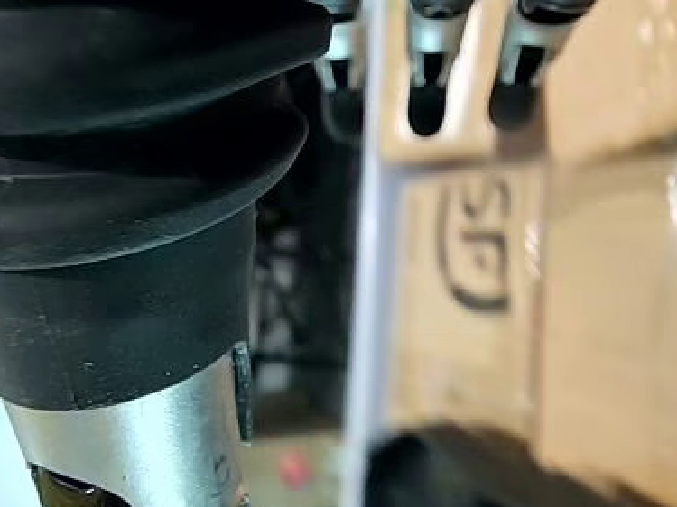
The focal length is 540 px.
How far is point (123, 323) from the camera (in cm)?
7.3
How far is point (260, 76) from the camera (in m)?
0.062
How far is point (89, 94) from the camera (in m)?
0.048
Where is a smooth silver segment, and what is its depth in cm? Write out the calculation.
Position in the image: (432, 36)
Opposite edges: (408, 46), (459, 51)
Size in the image = √((459 - 408)² + (51 - 46)²) = 51 px
True size ≈ 1.4 cm
Distance from the camera = focal length · true size / size in the image = 540 · 1.4 / 51 = 14.8 cm
